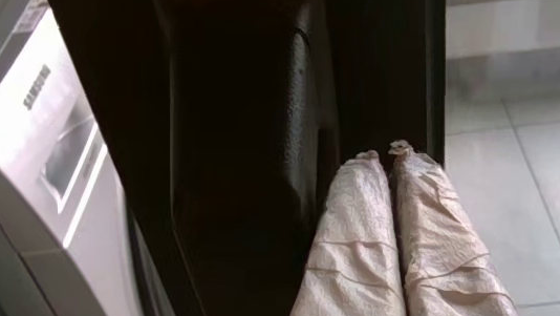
> Say whether point (522, 82) is located less than 0.9 metres from the camera that shot this. (Y/N)
N
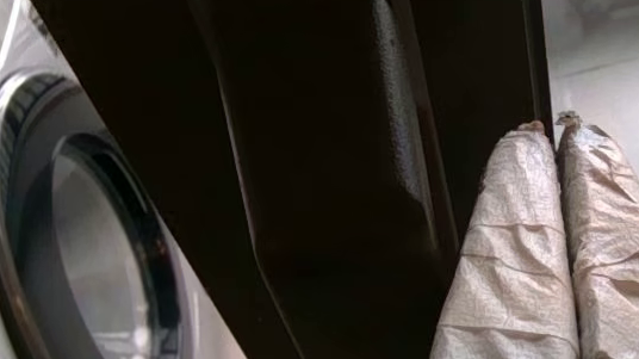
> Say whether point (627, 31) is located less than 3.7 metres from the camera that shot this. (Y/N)
Y
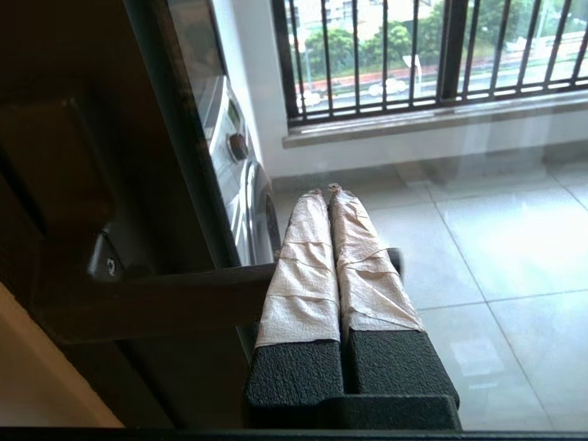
> Say whether point (550, 418) is located less than 0.5 metres from the camera that shot this. (Y/N)
N
